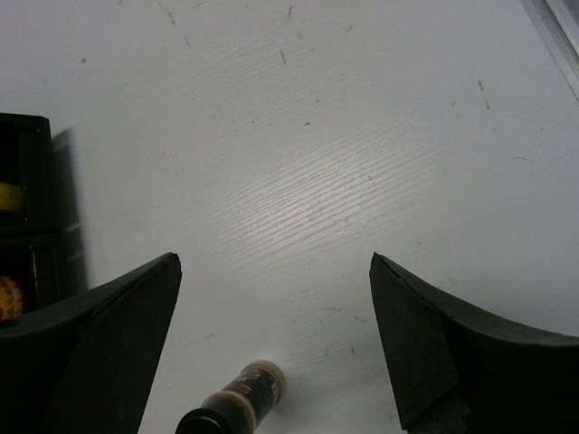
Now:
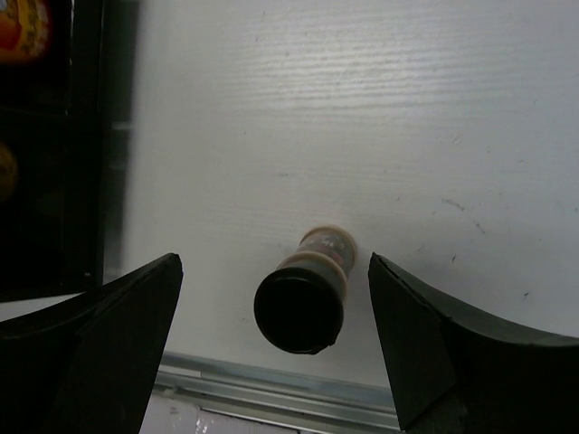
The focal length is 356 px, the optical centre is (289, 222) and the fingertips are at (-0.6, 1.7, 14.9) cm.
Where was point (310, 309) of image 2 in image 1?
out of view
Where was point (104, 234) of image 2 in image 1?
out of view
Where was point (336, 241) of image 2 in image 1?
[252, 374]
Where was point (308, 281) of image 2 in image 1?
[214, 421]
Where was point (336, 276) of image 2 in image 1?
[240, 414]
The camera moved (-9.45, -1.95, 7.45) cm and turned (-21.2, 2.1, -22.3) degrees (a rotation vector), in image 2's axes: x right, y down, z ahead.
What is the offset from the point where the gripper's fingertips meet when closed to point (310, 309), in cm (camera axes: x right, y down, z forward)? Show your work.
In image 1: out of view, so can't triangulate
Depth by eye ~ 15.2 cm
Right of the camera = (x - centre x) * depth / focal length = (310 - 289) * 15.2 / 356 = 0.9 cm
Down from the camera = (y - centre y) * depth / focal length = (309 - 222) * 15.2 / 356 = 3.7 cm
From the fingertips = (right, down, depth) - fingertips = (0.9, 3.7, 15.2) - (-0.6, 1.7, 14.9) = (1.5, 2.0, 0.3) cm
If I closed now, would that point be between the fingertips? maybe
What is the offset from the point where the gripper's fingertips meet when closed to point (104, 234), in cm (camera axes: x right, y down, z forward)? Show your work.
In image 1: out of view, so can't triangulate
Depth by eye ~ 27.3 cm
Right of the camera ~ -14.4 cm
Down from the camera ~ 1.0 cm
From the fingertips = (right, down, depth) - fingertips = (-14.4, 1.0, 27.3) - (-0.6, 1.7, 14.9) = (-13.8, -0.7, 12.4) cm
If I closed now, would that point be between the fingertips? no
